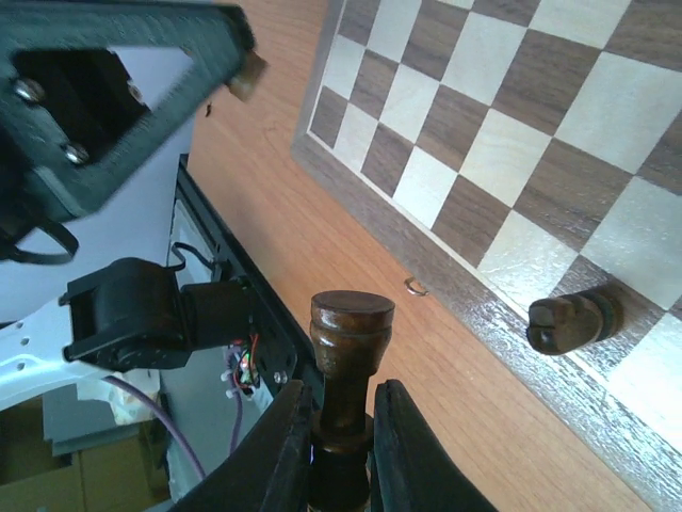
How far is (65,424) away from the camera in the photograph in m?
3.255

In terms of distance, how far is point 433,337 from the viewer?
0.231 m

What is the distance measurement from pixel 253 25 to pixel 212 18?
1.020 feet

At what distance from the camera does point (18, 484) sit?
304.9 cm

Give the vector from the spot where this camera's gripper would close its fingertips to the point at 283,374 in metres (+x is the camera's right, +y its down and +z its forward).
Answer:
(-0.050, 0.070, 0.260)

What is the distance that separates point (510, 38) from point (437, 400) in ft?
0.588

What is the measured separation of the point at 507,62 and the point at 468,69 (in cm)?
1.8

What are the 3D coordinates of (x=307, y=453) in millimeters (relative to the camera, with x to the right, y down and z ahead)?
(-6, 36, 76)

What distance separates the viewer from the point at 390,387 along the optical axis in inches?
3.31

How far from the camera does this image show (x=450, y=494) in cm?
5.2

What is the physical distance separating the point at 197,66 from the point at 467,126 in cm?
11.0

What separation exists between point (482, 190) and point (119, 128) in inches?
5.76

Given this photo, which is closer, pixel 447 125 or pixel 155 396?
pixel 447 125

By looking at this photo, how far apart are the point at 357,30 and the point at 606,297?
18.6 centimetres

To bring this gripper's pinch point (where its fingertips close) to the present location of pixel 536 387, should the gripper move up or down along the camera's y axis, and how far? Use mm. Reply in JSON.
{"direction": "down", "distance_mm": 19}

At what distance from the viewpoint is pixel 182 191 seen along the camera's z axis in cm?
60.8

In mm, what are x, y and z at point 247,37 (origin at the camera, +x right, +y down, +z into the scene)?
(-30, -70, 134)

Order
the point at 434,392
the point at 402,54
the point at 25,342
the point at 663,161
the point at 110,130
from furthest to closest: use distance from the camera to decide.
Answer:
1. the point at 25,342
2. the point at 434,392
3. the point at 402,54
4. the point at 110,130
5. the point at 663,161

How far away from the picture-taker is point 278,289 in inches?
14.69

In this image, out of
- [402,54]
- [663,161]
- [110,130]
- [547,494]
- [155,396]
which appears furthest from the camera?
[155,396]

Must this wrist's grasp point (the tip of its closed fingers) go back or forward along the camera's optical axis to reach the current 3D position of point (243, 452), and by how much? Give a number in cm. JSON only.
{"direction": "back", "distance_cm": 3.6}

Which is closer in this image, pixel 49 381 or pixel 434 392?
pixel 434 392

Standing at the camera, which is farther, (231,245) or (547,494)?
(231,245)

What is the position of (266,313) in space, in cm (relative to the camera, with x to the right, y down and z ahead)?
(-6.6, 5.3, 37.6)

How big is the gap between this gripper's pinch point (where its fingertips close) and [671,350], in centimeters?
10.2

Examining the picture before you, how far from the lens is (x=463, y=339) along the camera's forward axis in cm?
21.5

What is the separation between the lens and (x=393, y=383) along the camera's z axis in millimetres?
87
